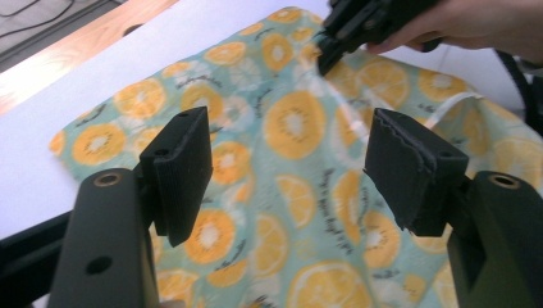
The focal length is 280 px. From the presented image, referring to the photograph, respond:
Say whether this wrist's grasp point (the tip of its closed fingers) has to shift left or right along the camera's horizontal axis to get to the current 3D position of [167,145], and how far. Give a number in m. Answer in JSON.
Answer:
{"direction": "left", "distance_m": 0.036}

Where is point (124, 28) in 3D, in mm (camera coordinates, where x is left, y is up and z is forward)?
(223, 190, 419)

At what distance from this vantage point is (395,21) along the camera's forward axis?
21.4 cm

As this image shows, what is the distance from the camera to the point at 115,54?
0.362m

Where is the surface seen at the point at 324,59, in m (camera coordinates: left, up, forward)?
(-0.047, 0.084, 0.248)

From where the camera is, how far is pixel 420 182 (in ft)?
0.255

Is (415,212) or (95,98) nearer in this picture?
(415,212)

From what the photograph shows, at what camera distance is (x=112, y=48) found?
0.368m

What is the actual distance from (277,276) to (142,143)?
0.180 metres

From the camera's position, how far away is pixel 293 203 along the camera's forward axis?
0.243 metres

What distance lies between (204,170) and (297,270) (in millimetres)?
146

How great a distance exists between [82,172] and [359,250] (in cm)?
25.2

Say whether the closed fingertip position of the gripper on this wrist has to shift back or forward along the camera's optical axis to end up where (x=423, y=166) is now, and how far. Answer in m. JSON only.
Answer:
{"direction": "back", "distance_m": 0.031}

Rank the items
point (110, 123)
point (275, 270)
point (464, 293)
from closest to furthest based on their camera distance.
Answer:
point (464, 293) → point (275, 270) → point (110, 123)

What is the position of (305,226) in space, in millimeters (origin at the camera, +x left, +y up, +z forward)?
(-28, -61, 233)

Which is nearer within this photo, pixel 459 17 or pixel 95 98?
pixel 459 17

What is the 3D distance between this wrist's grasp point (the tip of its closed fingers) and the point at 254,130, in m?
0.195

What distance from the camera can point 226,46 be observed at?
0.330 metres

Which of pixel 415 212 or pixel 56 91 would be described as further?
pixel 56 91

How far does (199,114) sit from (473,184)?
0.089m

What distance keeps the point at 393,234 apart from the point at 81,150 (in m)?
0.292

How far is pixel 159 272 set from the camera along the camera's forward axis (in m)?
0.221

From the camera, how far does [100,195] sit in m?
0.070

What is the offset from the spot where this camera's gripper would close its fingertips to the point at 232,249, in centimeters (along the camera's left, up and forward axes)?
(3.7, -8.3, 12.0)

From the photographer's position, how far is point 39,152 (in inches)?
10.93

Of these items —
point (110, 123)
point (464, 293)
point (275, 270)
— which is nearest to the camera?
point (464, 293)

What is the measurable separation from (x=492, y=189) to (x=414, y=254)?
185 mm
